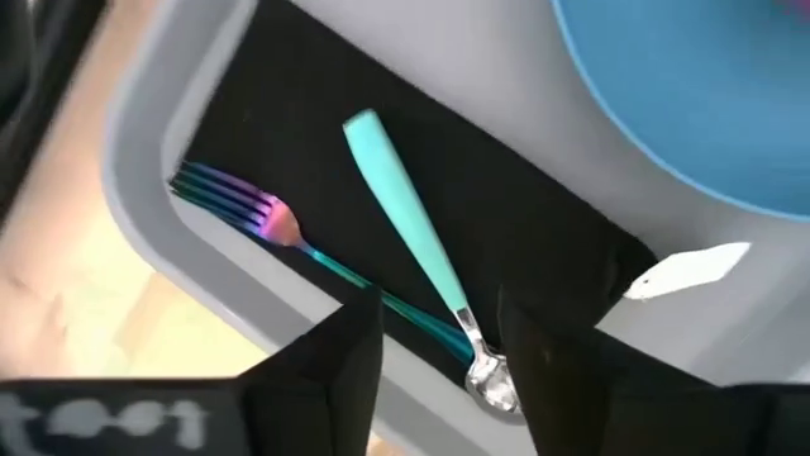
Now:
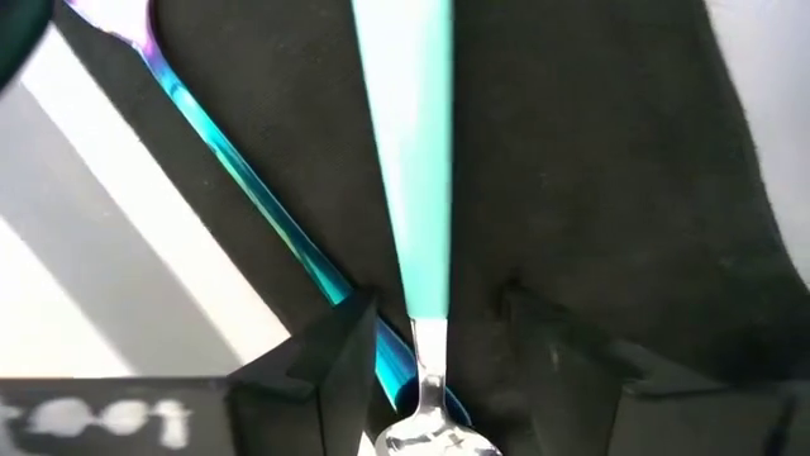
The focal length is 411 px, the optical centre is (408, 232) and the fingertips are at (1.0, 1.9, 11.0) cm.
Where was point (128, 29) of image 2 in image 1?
[292, 241]
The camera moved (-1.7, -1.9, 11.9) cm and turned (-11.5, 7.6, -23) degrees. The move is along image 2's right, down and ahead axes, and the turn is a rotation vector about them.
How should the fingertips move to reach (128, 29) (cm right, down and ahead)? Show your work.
Match in image 1: (292, 241)
Lens distortion: small
With the camera's turn undone = (292, 241) rotated by (11.5, -7.6, 23) degrees = (251, 97)
Shift in x = 251 - 128 = 123 px
Pixels from centre = 251 - 408 = -157 px
Depth = (focal length * move right - pixels from centre * move ahead) / shift = (411 * (-1.7) - (-157) * 11.9) / 123 = (-698.7 - (-1868.3)) / 123 = 1169.6 / 123 = 9.5 cm
Right of the camera = (x - centre x) * depth / focal length = (128 - 408) * 9.5 / 411 = -6.5 cm
Down from the camera = (y - centre y) * depth / focal length = (29 - 232) * 9.5 / 411 = -4.7 cm
From the fingertips = (right, down, depth) - fingertips = (-6.5, -4.7, 9.5) - (1.0, 1.9, 11.0) = (-7.5, -6.6, -1.5) cm
Between the fingers? no
